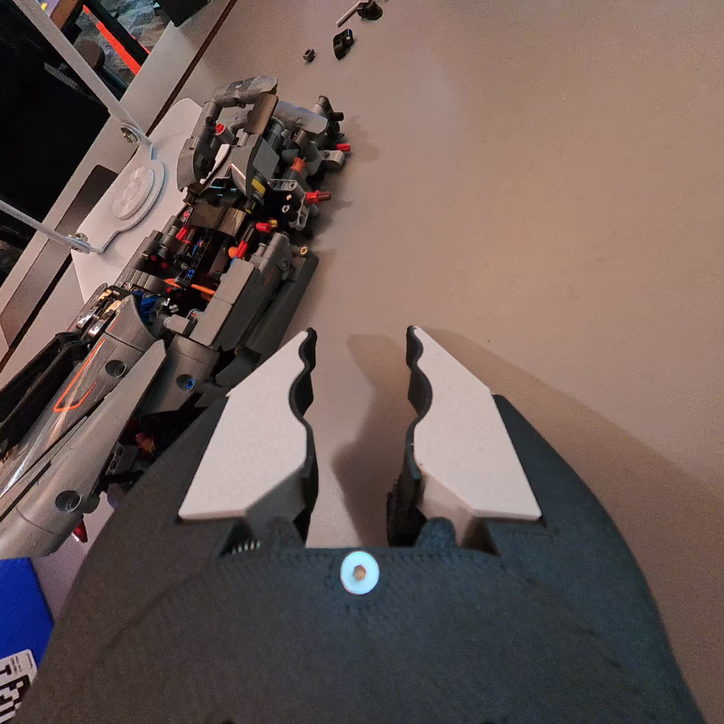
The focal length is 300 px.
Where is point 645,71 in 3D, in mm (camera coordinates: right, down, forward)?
(131, -134, 140)

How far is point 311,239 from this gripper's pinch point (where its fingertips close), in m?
0.09

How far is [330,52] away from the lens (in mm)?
252

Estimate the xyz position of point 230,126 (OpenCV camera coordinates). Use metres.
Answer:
(-0.088, -0.157, 0.203)

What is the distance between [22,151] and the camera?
2.459ft

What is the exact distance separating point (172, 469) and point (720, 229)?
198 mm

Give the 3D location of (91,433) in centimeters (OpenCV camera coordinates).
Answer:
(-11.9, 3.1, 13.4)

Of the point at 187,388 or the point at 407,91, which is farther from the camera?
the point at 407,91

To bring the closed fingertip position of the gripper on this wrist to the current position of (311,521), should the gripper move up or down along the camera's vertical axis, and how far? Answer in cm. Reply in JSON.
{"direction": "down", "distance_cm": 9.4}

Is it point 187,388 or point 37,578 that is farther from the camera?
point 37,578

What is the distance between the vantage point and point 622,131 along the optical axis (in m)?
0.14

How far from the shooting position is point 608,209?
0.13m

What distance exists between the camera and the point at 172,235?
0.706 ft

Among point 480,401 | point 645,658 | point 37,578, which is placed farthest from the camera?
point 37,578

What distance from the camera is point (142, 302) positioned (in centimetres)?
16.5

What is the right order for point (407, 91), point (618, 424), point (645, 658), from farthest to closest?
point (407, 91) > point (618, 424) > point (645, 658)

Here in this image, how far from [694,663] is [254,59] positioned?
1.616 feet

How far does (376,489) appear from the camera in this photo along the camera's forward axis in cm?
14.1

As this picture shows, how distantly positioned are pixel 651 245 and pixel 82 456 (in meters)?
0.25

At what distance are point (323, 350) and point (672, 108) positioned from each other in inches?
7.58

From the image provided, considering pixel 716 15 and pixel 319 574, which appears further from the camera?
pixel 716 15

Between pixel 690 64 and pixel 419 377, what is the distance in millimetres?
187

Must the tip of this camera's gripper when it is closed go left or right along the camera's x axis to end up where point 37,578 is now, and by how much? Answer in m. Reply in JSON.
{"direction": "left", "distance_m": 0.246}

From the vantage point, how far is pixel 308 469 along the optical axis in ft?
0.23

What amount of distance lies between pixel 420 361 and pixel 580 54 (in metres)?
0.19

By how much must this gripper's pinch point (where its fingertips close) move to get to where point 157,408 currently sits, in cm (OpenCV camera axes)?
(-10.1, 3.8, -0.2)

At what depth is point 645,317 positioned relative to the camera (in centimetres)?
11.6
